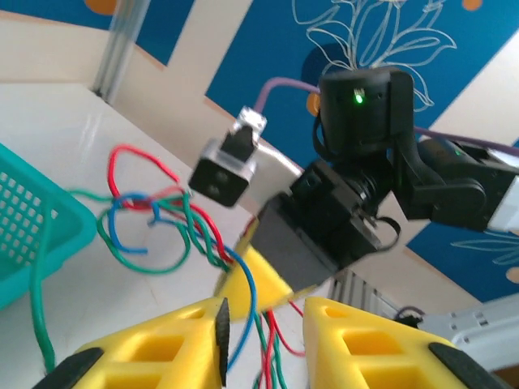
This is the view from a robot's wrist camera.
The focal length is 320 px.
How far forward of the tool tip is the teal basket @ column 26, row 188, along the tool axis (centimeters)? Leave out the unit.
Answer:
21.0
Could you tell me how far to the left or right the teal basket is from the fingers (centimeters)? Leave out the unit. Use signs: + is right.
Answer:
-23.2
